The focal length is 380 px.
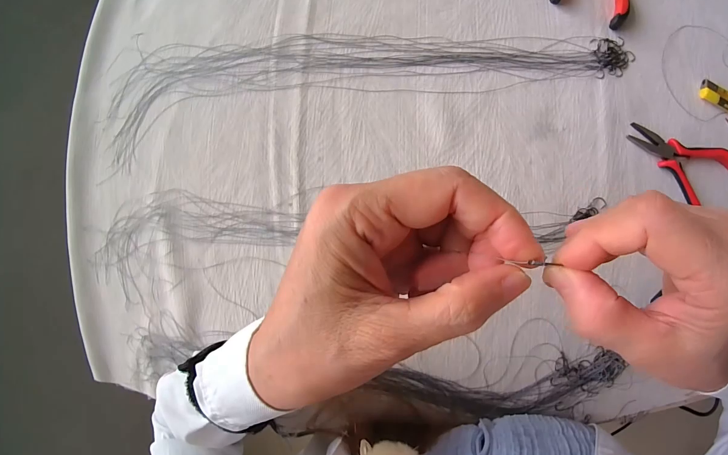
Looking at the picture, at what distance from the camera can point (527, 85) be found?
240mm

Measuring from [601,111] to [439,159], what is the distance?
130 mm

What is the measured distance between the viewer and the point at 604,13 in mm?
221

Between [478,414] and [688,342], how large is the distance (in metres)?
0.203

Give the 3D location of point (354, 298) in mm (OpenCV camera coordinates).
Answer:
(-4, 23, 121)

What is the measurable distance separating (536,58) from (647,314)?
0.211 m

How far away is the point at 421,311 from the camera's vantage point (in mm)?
114

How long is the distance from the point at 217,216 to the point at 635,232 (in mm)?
292

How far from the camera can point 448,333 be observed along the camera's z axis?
11.2cm

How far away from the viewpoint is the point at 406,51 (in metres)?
0.257

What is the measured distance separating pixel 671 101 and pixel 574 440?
0.911 ft

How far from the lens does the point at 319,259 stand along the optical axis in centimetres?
11.9

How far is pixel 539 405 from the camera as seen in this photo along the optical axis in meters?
0.250

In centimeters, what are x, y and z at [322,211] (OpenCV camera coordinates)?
(-1.4, -0.5, 12.1)

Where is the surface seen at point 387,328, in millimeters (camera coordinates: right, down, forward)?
(7, 31, 115)

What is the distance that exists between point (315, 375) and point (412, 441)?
0.147m

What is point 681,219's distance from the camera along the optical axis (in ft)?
0.255

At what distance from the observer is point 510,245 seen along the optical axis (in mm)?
116
